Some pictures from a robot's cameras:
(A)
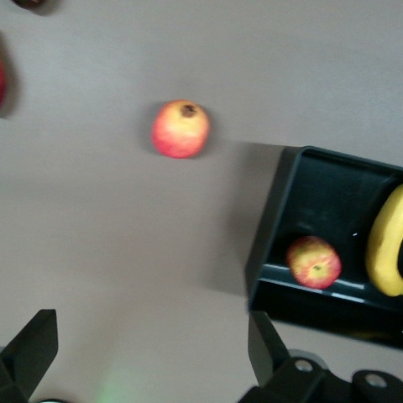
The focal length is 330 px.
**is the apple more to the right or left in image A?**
right

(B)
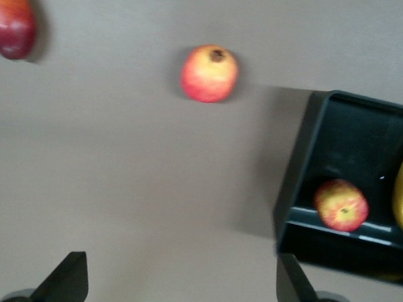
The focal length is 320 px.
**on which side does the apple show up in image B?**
right

